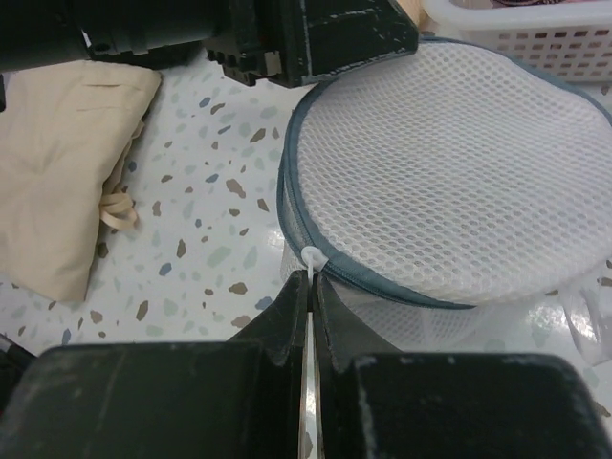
If I'm looking through this camera, how far away is point (546, 338)? Tell me briefly.
=> The z-distance from the camera to point (546, 338) is 246mm.
Compute the depth of point (287, 49) in camera coordinates. Tell me briefly.
=> The distance from the camera to point (287, 49) is 150mm.
between point (576, 206) and point (176, 140) which is further from camera
Tell me briefly.
=> Of point (576, 206) and point (176, 140), the one with the larger depth is point (176, 140).
Which of the two, point (576, 76) or point (428, 104), is further from the camera? Tell me briefly.
=> As for point (576, 76) and point (428, 104), the farther away is point (576, 76).
Could you estimate how far point (47, 309) is from the camera? Tell me briefly.
=> The depth of point (47, 309) is 417mm.
